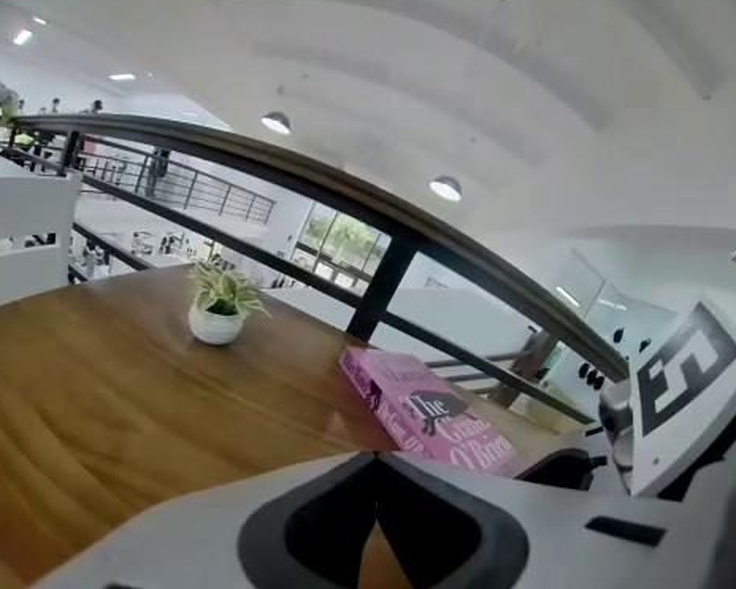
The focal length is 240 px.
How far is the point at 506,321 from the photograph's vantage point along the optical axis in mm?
1991

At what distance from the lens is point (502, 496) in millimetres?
54

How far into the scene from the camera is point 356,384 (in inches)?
11.76

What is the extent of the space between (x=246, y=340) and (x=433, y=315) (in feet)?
5.839

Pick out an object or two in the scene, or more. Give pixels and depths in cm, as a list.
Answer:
- small potted plant (214, 318): 22.5 cm

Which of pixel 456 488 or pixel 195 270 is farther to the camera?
pixel 195 270

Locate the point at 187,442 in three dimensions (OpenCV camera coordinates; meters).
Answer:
(-0.131, 0.100, 0.126)

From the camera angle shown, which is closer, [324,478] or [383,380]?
[324,478]

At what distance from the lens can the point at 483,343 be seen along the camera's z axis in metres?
1.961

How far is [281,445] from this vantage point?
165 millimetres

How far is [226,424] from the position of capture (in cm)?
15.8

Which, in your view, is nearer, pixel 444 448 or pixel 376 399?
pixel 444 448

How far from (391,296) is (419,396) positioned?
0.888 feet

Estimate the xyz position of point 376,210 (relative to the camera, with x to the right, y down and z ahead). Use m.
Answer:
(0.017, -0.171, 0.481)

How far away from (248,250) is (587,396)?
420.2 centimetres

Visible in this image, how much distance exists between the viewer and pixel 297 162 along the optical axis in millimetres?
472

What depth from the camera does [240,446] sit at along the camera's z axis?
14.6 cm

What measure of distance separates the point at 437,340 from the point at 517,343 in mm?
1930
